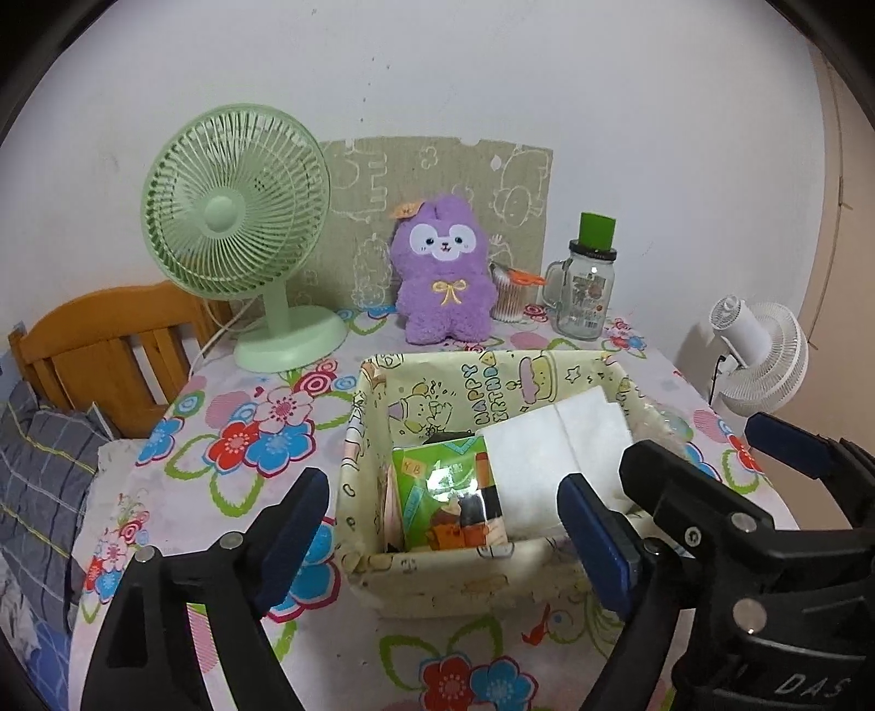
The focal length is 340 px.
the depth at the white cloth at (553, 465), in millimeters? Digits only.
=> 174
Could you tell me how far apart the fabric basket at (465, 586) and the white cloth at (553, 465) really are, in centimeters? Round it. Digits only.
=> 8
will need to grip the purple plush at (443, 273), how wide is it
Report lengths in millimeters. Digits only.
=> 126
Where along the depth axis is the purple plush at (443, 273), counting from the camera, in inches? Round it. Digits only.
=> 17
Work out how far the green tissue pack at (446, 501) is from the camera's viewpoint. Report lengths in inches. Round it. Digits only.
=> 7
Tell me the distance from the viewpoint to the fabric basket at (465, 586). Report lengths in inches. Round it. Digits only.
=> 5
